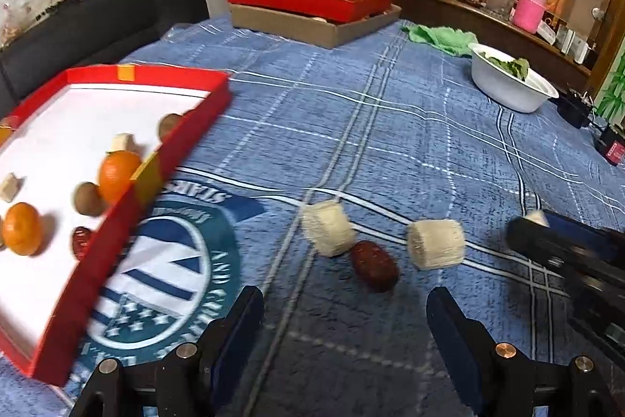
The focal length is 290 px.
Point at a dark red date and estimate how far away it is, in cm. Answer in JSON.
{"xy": [374, 265], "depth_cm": 13.6}
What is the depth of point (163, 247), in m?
0.135
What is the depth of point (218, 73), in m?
0.213
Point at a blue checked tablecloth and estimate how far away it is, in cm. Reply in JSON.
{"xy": [409, 128], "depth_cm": 24.0}
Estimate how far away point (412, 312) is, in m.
0.137
